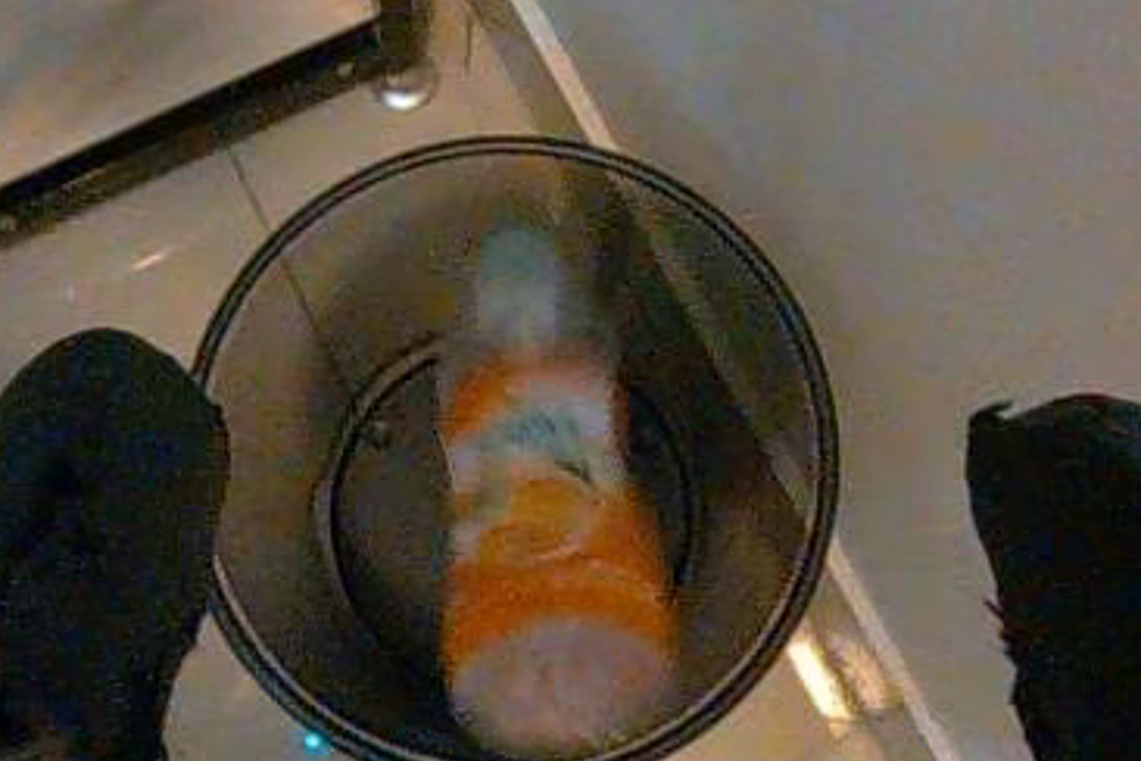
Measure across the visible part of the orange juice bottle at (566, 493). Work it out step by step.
True size ≈ 7.9 cm
Opposite edges: (454, 495), (638, 492)
Size in pixels = sqrt((638 - 454)^2 + (495 - 492)^2) = 184 px
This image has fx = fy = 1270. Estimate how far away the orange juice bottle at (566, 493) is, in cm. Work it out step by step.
Depth = focal length * true size / size in pixels = 1270 * 7.9 / 184 = 54.5 cm
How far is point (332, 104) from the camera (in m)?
0.794
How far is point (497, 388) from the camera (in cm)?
55.9
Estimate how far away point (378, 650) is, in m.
0.657
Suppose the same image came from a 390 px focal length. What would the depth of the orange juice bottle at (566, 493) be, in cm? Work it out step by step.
Depth = focal length * true size / size in pixels = 390 * 7.9 / 184 = 16.7 cm
